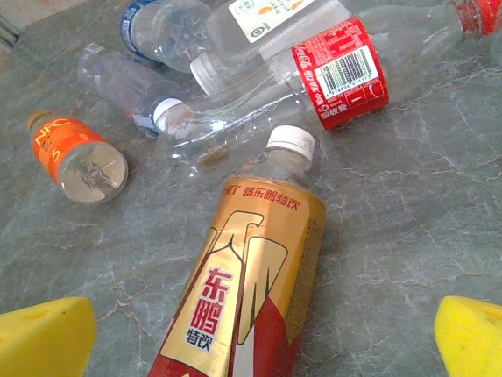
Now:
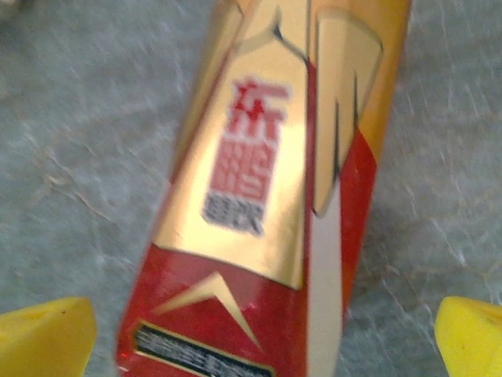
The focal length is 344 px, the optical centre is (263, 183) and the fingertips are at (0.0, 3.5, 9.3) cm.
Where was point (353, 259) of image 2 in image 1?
[266, 372]
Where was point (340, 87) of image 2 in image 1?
[257, 275]
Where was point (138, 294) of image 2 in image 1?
out of view
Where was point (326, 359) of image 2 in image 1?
out of view
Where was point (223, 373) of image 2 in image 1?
out of view
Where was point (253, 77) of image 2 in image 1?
[217, 267]
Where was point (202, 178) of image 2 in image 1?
[187, 319]
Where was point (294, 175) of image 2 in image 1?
[229, 321]
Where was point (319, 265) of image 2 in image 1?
[238, 372]
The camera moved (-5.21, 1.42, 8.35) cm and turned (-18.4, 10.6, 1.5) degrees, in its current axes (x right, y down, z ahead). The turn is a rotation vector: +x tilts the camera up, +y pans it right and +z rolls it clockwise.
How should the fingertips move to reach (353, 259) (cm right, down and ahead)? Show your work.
Match in image 1: (266, 372)
Lens distortion: small
Without the rotation = (266, 372) rotated by (18.4, -10.6, -1.5) degrees = (208, 248)
Parallax in x = 208 − 353 = -145 px
Pixels from centre = 208 − 263 = -55 px
Depth = (focal length × move right − pixels from centre × move ahead) / parallax = (344 × (-5.21) − (-55) × 8.35) / (-145) = (-1792.24 − (-459.25)) / (-145) = -1332.99 / (-145) = 9.2 cm
Right of the camera = (x − centre x) × depth / focal length = (353 − 263) × 9.2 / 344 = 2.4 cm
Down from the camera = (y − centre y) × depth / focal length = (259 − 183) × 9.2 / 344 = 2.0 cm
Offset = (right, down, depth) − fingertips = (2.4, 2.0, 9.2) − (0.0, 3.5, 9.3) = (2.4, -1.5, -0.1) cm
Between the fingers? maybe
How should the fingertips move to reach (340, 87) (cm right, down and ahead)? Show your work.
Match in image 1: (257, 275)
Lens distortion: small
Without the rotation = (257, 275) rotated by (18.4, -10.6, -1.5) degrees = (194, 164)
Parallax in x = 194 − 340 = -146 px
Pixels from centre = 194 − 263 = -69 px
Depth = (focal length × move right − pixels from centre × move ahead) / parallax = (344 × (-5.21) − (-69) × 8.35) / (-146) = (-1792.24 − (-576.15)) / (-146) = -1216.09 / (-146) = 8.3 cm
Right of the camera = (x − centre x) × depth / focal length = (340 − 263) × 8.3 / 344 = 1.9 cm
Down from the camera = (y − centre y) × depth / focal length = (87 − 183) × 8.3 / 344 = -2.3 cm
Offset = (right, down, depth) − fingertips = (1.9, -2.3, 8.3) − (0.0, 3.5, 9.3) = (1.9, -5.8, -1.0) cm
Between the fingers? no
